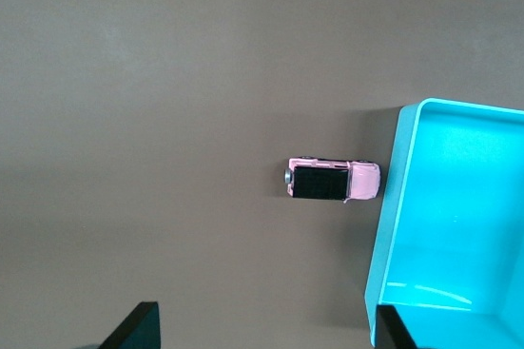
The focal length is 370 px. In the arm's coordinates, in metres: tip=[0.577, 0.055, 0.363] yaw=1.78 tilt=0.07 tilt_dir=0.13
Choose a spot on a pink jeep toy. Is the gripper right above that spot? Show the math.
Pink jeep toy: at (310, 177)
Spot straight below the gripper: (285, 175)
Offset right in the image ≈ 0.033 m
Offset up in the image ≈ 0.001 m
Image right, in the arm's axes = (cos(yaw), sin(yaw)) = (cos(1.78), sin(1.78)) = (-0.208, 0.978)
Image up, in the arm's axes = (-sin(yaw), cos(yaw)) = (-0.978, -0.208)
Move = offset right × image right + offset up × image up = 0.033 × (-0.208, 0.978) + 0.001 × (-0.978, -0.208) = (-0.008, 0.032) m
New position = tip + move = (0.577, 0.055) + (-0.008, 0.032) = (0.569, 0.087) m
Length of the move = √((-0.008)² + 0.032²) = 0.033 m
Lined up (within 0.02 m)? 0.033 ≥ 0.02, so no
